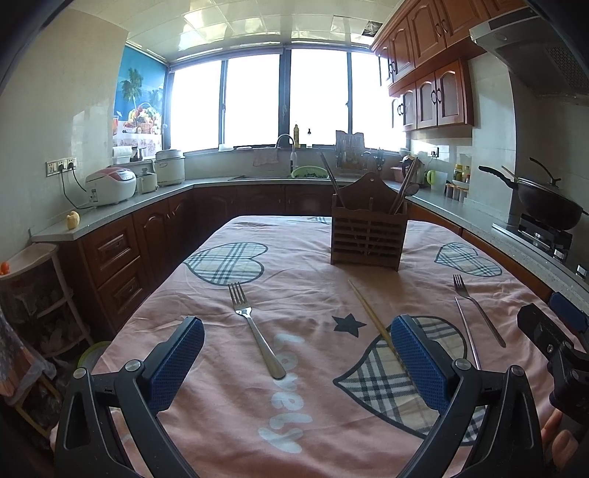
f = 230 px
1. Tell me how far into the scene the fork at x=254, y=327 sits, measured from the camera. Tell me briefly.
It's roughly 11.2 inches from the lens.
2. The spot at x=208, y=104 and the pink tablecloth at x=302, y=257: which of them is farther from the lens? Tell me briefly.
The farther one is the spot at x=208, y=104.
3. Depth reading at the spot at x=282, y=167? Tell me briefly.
Roughly 87.1 inches.
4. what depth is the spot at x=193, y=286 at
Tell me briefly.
That's 14.4 inches.
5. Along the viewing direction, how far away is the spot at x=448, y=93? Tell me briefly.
Close to 39.2 inches.
